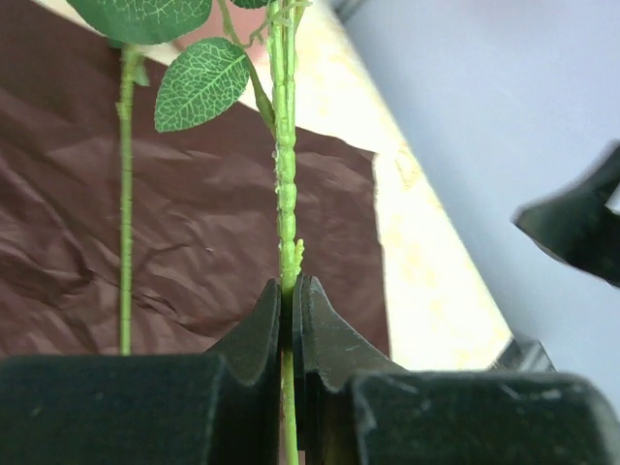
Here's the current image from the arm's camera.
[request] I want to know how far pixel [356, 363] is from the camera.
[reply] 0.077 meters
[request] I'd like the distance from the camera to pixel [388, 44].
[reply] 0.809 meters
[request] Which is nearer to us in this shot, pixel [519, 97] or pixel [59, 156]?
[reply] Pixel [59, 156]
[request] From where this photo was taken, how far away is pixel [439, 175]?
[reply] 0.800 meters
